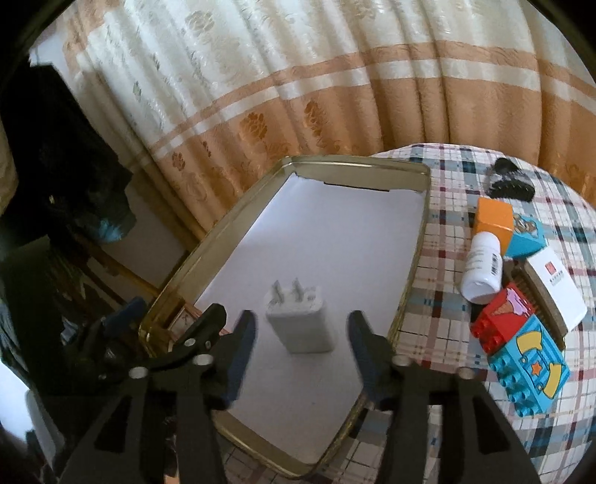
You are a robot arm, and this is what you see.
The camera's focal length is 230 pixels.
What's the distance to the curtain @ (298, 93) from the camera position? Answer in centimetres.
35.6
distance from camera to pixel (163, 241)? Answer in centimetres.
118.3
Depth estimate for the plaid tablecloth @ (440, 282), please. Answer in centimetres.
17.2
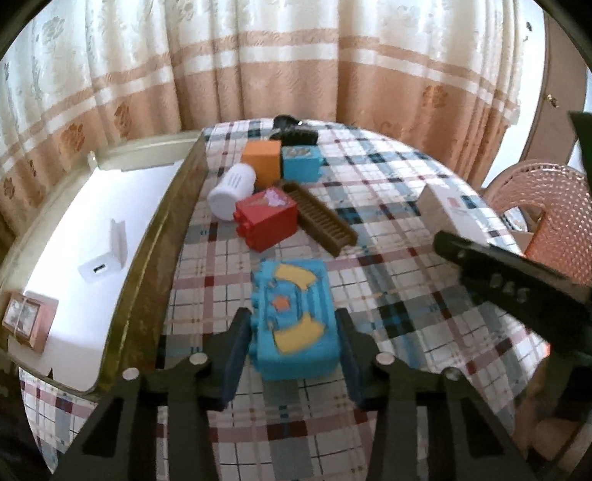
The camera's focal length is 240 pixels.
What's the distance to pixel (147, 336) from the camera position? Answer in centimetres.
11.1
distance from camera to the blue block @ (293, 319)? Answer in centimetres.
10.7
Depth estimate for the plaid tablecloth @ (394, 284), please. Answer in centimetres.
16.1
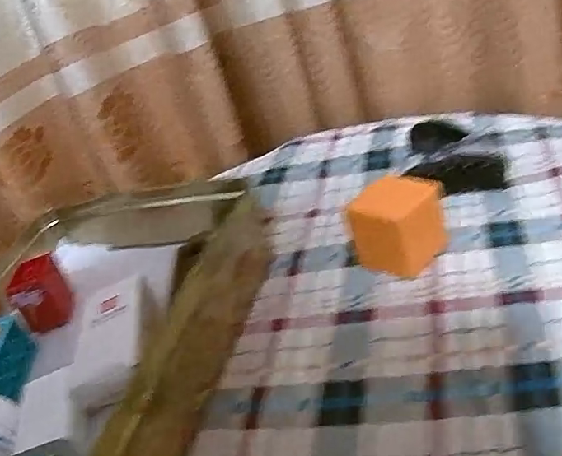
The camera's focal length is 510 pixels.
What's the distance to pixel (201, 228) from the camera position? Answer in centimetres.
34.3
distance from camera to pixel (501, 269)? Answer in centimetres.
24.0
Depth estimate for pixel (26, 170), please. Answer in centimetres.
62.2
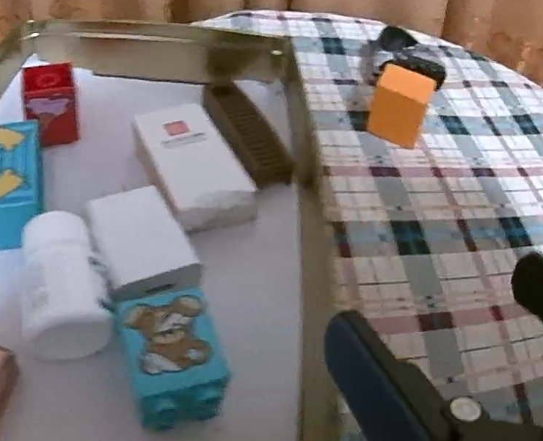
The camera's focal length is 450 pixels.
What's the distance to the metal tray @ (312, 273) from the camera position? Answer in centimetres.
19.0
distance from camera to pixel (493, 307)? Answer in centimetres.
22.2
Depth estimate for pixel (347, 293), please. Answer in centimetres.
22.0
